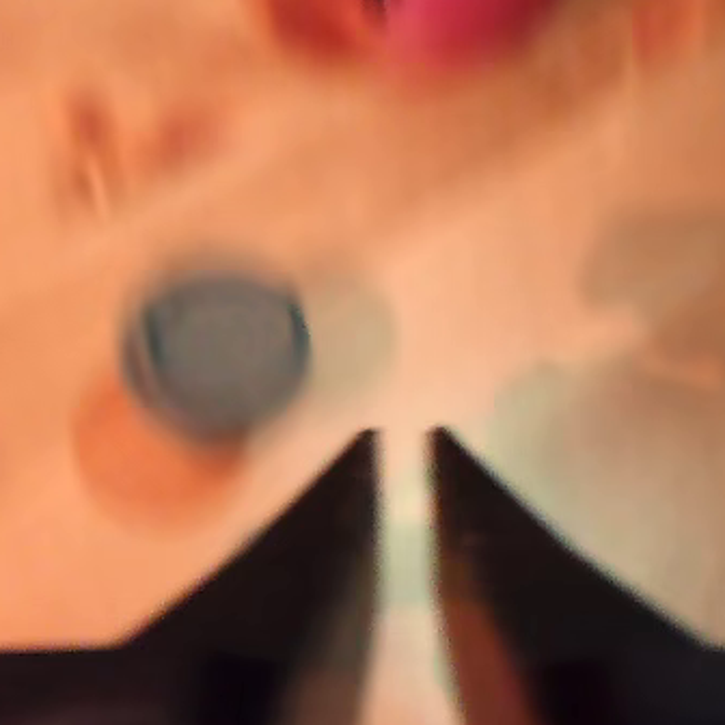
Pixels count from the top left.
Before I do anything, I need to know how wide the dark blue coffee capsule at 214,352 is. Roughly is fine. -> 4 cm
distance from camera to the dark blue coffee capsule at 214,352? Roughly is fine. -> 22 cm
